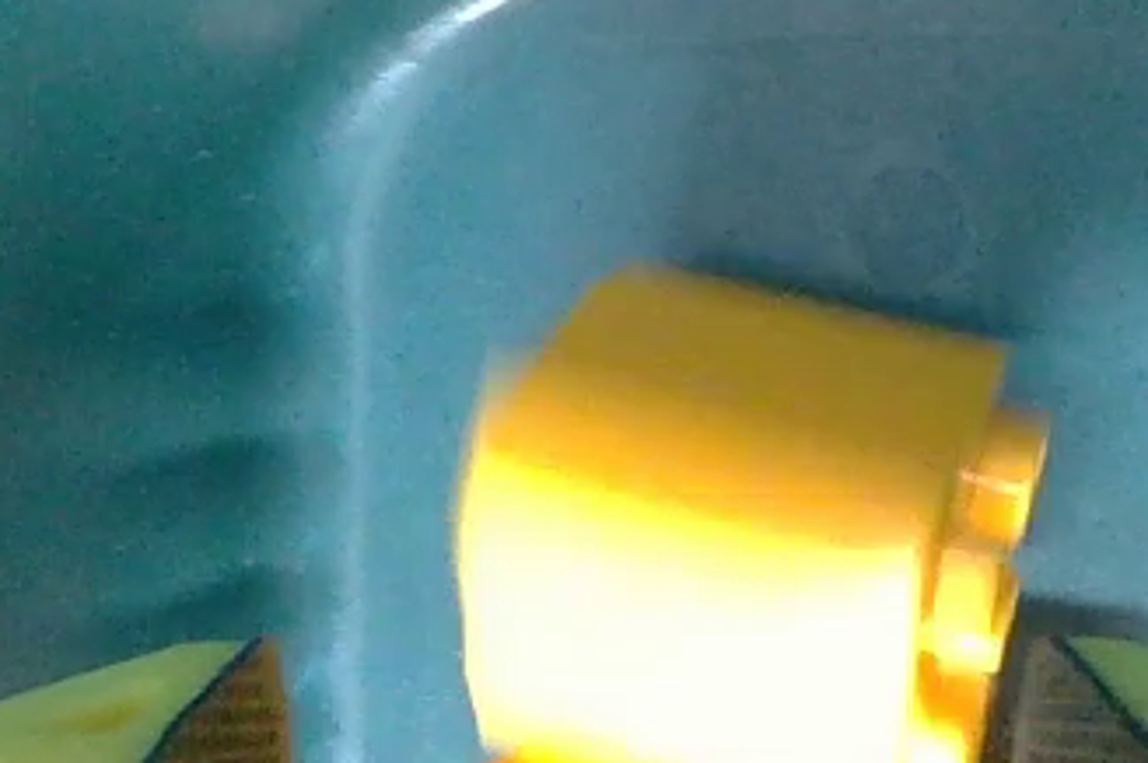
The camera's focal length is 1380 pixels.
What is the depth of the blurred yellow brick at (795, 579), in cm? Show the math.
True size ≈ 4.6 cm
Opposite edges: (459, 505), (1009, 627)
Size in the image = √((1009 − 459)² + (627 − 505)²) = 563 px
Depth = focal length × true size ÷ size in the image = 1380 × 4.6 ÷ 563 = 11.3 cm
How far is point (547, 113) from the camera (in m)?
0.147
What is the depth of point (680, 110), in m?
0.142
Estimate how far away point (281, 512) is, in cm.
15.6
